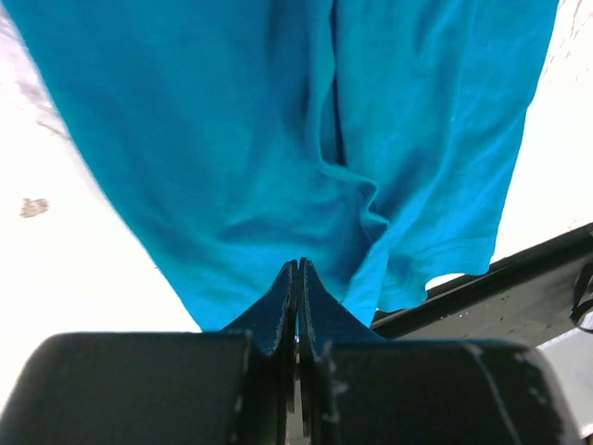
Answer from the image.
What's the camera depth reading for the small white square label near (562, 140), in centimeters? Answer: I can't spot any small white square label.
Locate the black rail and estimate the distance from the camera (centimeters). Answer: (500, 288), 29.1 centimeters
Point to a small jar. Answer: I don't see the small jar anywhere in the frame.
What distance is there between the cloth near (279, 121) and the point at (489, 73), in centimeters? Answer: The distance is about 10.5 centimeters.
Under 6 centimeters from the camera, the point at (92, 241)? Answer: No
